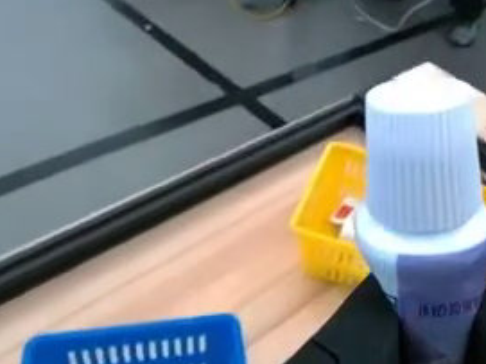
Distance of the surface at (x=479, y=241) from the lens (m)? Close to 0.075m.
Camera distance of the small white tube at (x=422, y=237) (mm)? Estimated at 77mm.
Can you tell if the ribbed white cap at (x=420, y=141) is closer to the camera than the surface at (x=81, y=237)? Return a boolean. True
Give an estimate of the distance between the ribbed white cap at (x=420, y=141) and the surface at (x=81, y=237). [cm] About 40.3cm, straight-line.
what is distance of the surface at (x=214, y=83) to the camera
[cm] The surface at (x=214, y=83) sits about 220.8cm away.
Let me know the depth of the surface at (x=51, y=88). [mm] The surface at (x=51, y=88) sits about 2102mm away.
